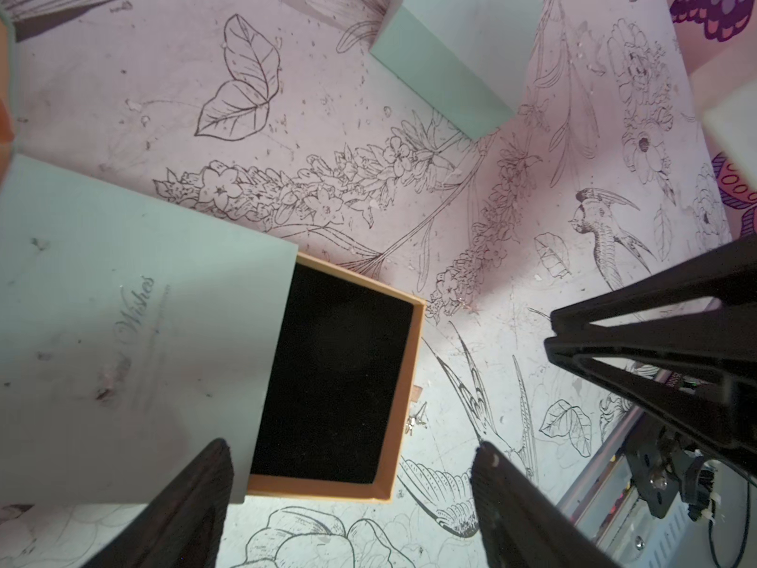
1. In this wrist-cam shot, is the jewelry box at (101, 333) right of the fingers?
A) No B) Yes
A)
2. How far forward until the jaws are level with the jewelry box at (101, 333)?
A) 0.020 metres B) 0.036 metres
A)
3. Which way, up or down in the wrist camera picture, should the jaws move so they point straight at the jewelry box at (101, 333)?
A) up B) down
A)
